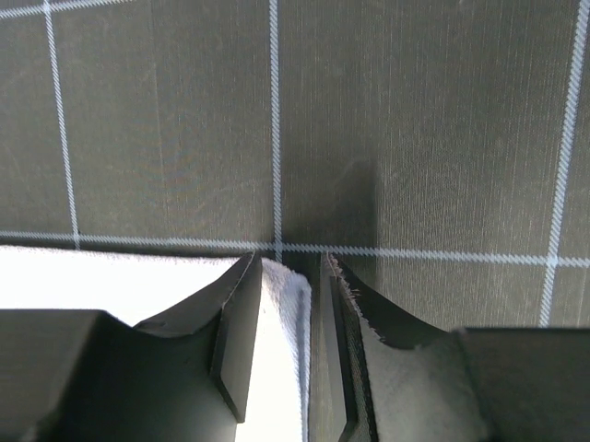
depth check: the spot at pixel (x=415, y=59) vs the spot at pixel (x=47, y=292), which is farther spot at pixel (x=47, y=292)
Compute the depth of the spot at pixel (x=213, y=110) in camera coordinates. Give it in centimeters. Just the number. 15.3
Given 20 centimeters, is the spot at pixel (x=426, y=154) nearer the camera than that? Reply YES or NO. YES
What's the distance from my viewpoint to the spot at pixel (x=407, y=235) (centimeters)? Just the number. 14.2
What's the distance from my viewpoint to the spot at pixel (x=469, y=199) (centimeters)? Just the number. 13.4
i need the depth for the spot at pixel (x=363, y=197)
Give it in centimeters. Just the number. 14.4
